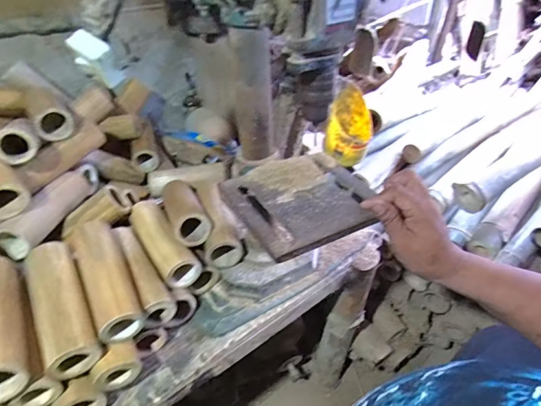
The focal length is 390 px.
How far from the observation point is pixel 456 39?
7.116 ft

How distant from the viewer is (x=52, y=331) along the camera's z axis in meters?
0.47

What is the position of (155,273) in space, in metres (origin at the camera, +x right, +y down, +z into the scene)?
(-0.167, 0.103, 0.593)

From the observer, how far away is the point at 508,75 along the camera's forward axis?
73.52 inches

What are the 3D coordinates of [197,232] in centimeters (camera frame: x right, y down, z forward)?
(-11.3, 4.7, 63.5)

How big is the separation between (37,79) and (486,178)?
1.80 meters

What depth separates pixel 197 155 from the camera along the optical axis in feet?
3.15

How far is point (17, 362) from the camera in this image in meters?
0.43

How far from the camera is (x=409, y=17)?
5.947 ft

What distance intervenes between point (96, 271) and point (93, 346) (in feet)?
0.33

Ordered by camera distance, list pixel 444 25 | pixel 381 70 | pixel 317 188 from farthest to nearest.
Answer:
pixel 444 25
pixel 381 70
pixel 317 188

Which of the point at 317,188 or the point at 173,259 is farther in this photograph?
the point at 173,259

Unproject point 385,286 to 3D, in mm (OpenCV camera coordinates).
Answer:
(275, 199, 923)

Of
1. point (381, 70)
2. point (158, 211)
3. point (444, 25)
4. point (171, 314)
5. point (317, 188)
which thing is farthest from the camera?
point (444, 25)

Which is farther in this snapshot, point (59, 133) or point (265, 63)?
point (59, 133)

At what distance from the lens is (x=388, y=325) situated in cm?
94.4

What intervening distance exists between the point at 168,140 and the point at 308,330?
0.59 meters

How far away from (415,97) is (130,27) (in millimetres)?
1181

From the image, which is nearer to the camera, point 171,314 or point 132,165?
point 171,314

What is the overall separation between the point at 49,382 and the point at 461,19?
2.41 meters

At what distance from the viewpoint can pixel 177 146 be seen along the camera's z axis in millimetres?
972

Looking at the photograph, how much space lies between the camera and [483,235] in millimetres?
803

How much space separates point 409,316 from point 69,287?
0.79 meters
